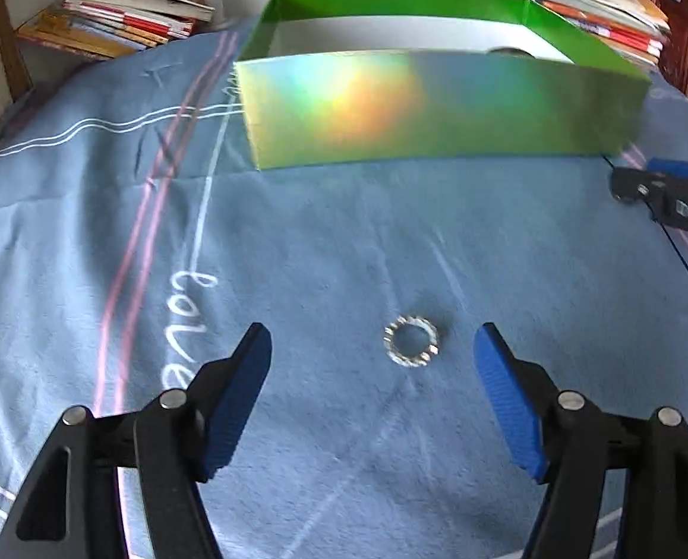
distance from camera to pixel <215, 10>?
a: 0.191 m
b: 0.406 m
b
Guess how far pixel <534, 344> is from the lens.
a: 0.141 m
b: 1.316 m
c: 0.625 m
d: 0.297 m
a
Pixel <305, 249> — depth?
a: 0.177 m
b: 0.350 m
a
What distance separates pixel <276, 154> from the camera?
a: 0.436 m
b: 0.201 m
b
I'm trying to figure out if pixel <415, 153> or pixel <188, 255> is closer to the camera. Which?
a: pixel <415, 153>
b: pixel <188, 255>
b
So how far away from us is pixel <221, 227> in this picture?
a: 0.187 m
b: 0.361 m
a
